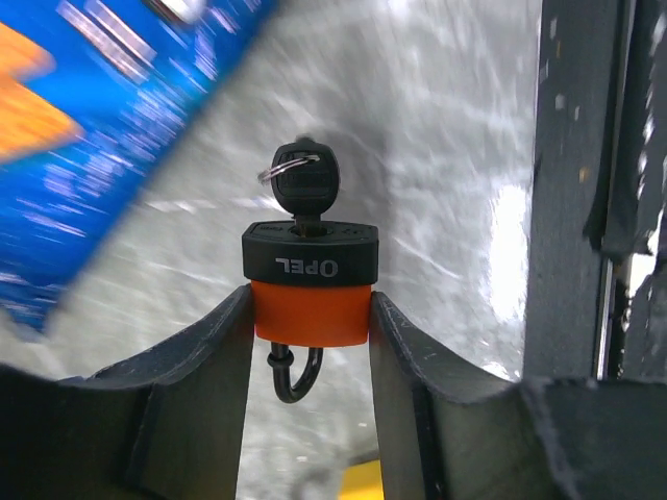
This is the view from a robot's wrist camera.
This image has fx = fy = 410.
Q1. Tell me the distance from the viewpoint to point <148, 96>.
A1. ~17.6 cm

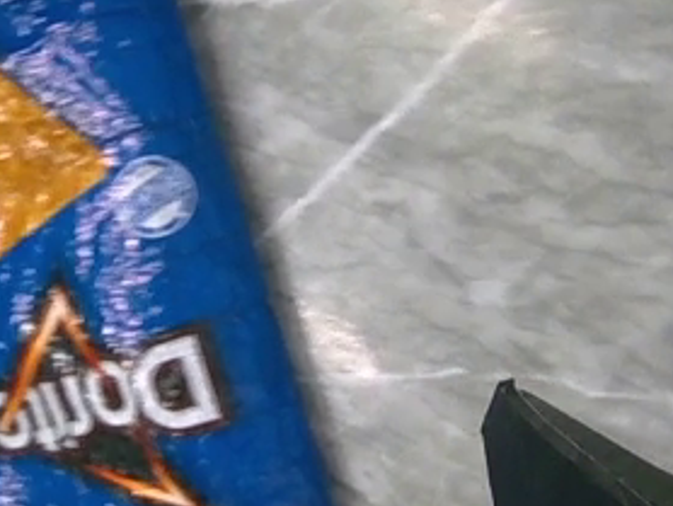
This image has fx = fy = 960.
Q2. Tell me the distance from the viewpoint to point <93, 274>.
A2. ~34.7 cm

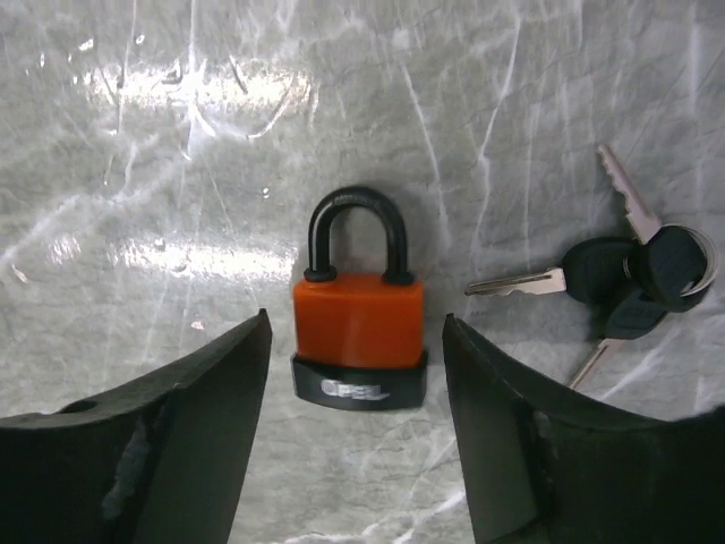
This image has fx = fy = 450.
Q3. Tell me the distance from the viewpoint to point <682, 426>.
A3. ~3.9 cm

